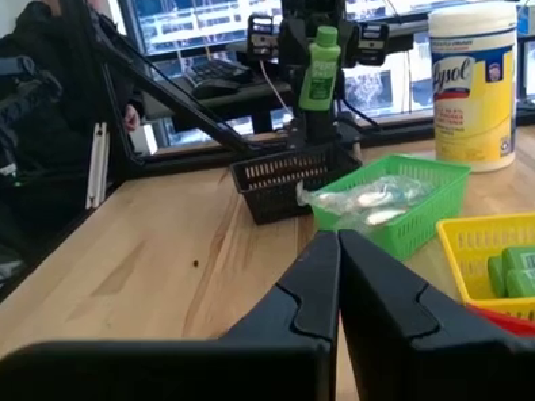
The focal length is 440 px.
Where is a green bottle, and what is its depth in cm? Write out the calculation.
Position in the image: (317, 87)
Opposite edges: (313, 110), (329, 27)
Span in the image = sqrt((329 - 313)^2 + (110 - 27)^2) = 85 px
True span ≈ 9.9 cm
Distance from the camera = focal length * true span / span in the image = 440 * 9.9 / 85 = 51.2 cm
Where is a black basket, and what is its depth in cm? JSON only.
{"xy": [267, 171], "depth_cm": 64.2}
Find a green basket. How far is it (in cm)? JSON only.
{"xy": [402, 236], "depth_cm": 41.4}
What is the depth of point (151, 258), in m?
0.519
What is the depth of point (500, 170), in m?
0.606
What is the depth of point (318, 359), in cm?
3.5
